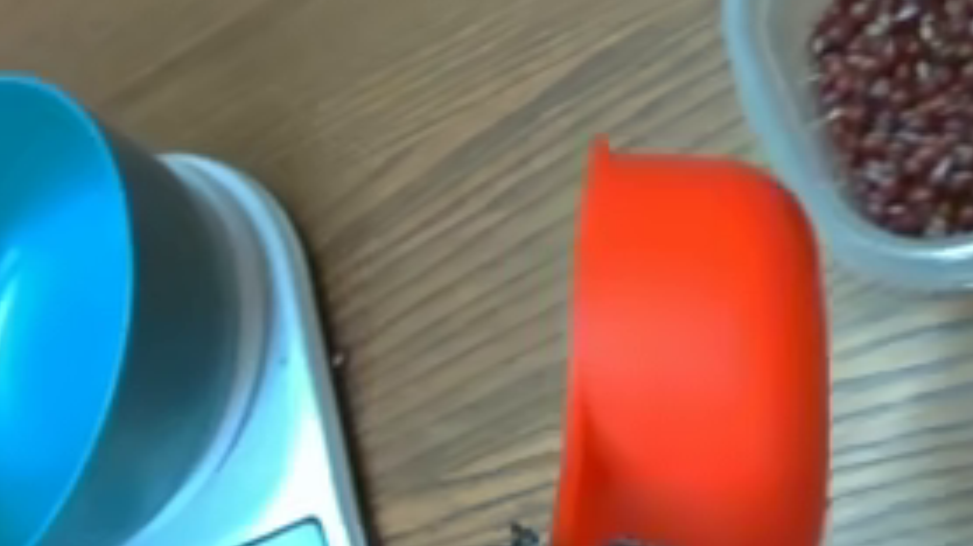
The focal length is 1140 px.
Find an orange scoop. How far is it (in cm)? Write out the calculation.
Position in the image: (698, 320)
Edge pixels: (572, 379), (823, 401)
Apparent size = sqrt((823 - 572)^2 + (401 - 379)^2) = 252 px
Physical size: about 2.9 cm
Depth = focal length * physical size / apparent size = 1140 * 2.9 / 252 = 13.1 cm
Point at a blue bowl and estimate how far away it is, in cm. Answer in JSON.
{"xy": [5, 337], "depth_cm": 41.9}
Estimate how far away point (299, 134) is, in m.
0.444
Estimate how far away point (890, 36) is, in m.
0.303
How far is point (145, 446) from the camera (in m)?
0.326
